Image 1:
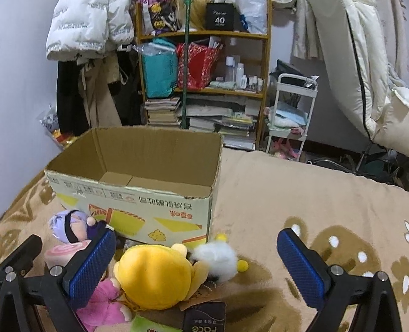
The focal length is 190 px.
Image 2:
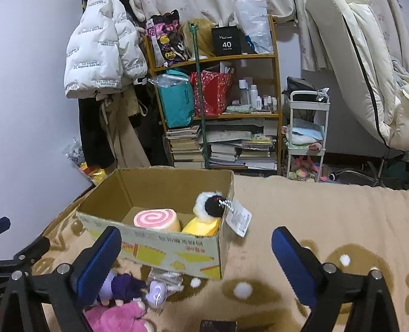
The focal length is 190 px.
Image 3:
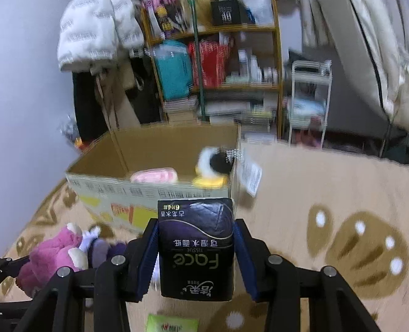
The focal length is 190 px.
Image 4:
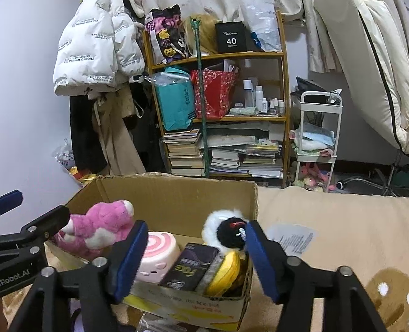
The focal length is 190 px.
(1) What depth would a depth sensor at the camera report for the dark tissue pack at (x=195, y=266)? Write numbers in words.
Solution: One hundred seventy-two millimetres
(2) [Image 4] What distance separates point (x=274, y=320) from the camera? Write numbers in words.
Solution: One hundred fifty-seven millimetres
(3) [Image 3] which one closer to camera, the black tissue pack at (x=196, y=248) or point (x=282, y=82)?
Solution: The black tissue pack at (x=196, y=248)
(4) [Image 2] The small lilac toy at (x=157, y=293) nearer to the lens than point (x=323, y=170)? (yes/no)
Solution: Yes
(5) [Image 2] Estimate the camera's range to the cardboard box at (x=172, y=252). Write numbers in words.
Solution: Two hundred thirty-eight millimetres
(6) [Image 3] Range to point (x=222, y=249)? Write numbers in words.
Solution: Ninety-nine millimetres
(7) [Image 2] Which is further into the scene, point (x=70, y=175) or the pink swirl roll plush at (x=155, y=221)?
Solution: Point (x=70, y=175)
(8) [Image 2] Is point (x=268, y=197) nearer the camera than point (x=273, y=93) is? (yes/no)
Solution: Yes
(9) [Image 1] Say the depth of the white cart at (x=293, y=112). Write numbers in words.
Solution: Nine hundred nineteen millimetres
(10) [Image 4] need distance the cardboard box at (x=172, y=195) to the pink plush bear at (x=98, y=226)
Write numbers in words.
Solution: One hundred eight millimetres
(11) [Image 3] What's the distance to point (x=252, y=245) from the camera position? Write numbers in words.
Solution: Eighty-four millimetres
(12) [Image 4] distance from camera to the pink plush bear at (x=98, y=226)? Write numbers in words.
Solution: One hundred ninety-one millimetres
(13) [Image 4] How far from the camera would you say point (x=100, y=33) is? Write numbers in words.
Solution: Five hundred ninety-nine millimetres
